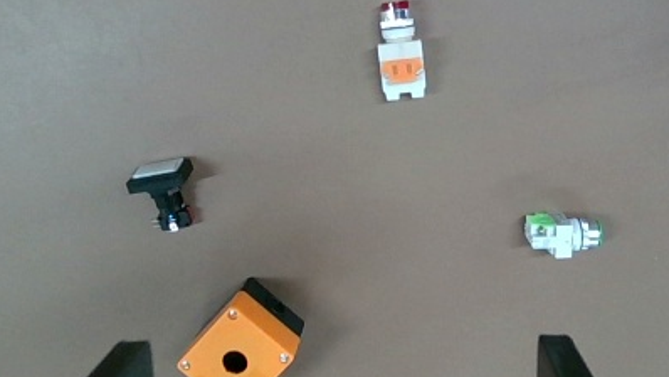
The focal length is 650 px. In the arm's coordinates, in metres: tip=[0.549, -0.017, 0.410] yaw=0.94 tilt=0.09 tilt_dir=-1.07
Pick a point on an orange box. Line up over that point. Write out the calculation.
Orange box: at (247, 344)
Where the gripper would land: (396, 99)
Gap right in the picture: about -0.130 m
Gap up in the picture: about -0.202 m
Picture right, in the arm's axes = (cos(yaw), sin(yaw)) = (cos(0.94), sin(0.94)) = (0.590, 0.808)
Picture up, in the arm's axes = (-sin(yaw), cos(yaw)) = (-0.808, 0.590)
Move = gap right * picture right + gap up * picture up = -0.130 * (0.590, 0.808) + (-0.202) * (-0.808, 0.590) = (0.087, -0.224) m
New position = tip + move = (0.549, -0.017) + (0.087, -0.224) = (0.636, -0.241) m
Distance to move = sqrt(0.087^2 + (-0.224)^2) = 0.240 m
Lined up before moving (within 0.02 m)? 0.240 >= 0.02, so no
